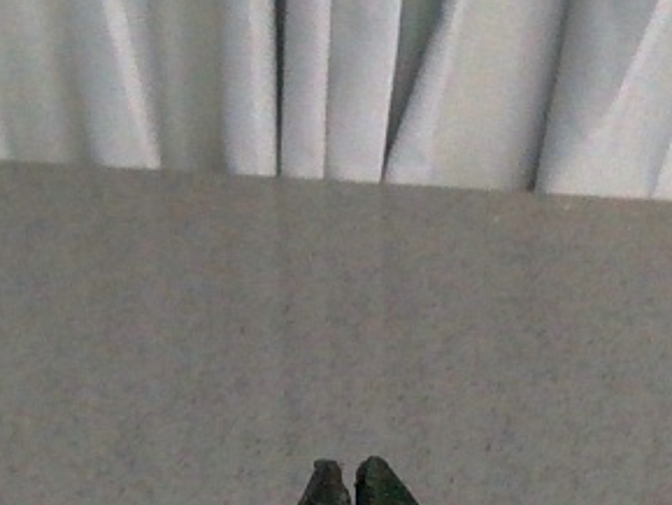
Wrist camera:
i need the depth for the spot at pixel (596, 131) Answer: 58.8cm
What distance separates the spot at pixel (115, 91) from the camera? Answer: 63.6cm
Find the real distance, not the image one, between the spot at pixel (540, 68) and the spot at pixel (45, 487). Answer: 39.6cm
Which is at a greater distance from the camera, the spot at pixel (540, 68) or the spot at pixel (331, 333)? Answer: The spot at pixel (540, 68)
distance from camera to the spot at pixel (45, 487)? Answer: 39.9cm
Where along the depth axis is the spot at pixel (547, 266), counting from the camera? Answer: 55.4cm
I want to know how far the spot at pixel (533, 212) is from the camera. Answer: 60.7cm
